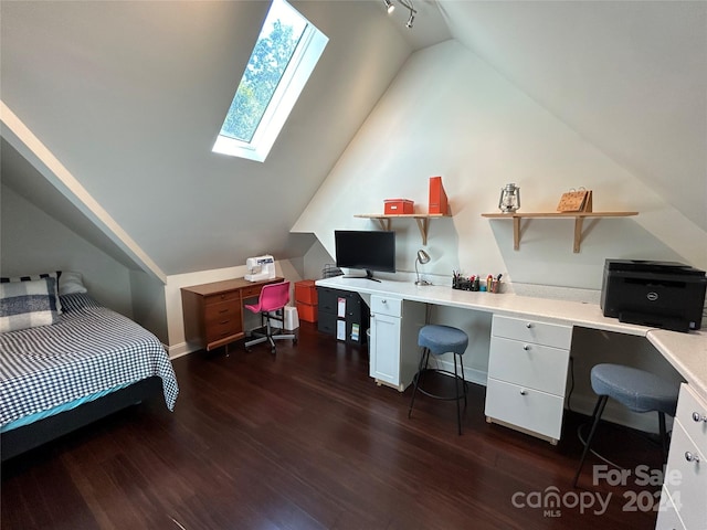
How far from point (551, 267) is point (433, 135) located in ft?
5.05

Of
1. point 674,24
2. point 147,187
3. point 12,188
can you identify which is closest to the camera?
point 674,24

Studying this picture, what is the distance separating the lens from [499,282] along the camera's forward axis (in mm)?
2541

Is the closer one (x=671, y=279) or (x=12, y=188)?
(x=671, y=279)

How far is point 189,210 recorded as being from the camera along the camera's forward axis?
2764 mm

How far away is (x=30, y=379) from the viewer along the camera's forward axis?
177 cm

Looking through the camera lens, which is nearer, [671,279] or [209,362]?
[671,279]

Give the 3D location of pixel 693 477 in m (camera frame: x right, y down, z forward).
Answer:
(1.24, 0.77, 1.09)

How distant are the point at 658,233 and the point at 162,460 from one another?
3.56 metres

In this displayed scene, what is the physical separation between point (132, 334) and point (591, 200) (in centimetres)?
358

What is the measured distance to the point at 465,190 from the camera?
2.67 metres

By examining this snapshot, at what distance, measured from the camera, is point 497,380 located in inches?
84.4

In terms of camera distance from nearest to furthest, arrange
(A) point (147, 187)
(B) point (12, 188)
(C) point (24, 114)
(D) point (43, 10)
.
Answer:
(D) point (43, 10) → (C) point (24, 114) → (A) point (147, 187) → (B) point (12, 188)

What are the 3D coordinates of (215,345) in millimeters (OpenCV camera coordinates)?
(-1499, 873, 3268)

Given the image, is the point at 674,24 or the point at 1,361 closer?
the point at 674,24

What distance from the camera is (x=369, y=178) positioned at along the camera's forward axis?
3.23m

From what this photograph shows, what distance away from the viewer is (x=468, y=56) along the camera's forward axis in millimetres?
2547

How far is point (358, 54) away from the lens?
2.50 metres

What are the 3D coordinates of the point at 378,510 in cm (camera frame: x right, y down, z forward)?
(13, 128, 157)

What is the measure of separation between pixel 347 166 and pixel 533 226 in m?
1.98

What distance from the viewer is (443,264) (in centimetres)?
288

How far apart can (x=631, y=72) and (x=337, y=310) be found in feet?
10.7

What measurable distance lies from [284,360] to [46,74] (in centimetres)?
276
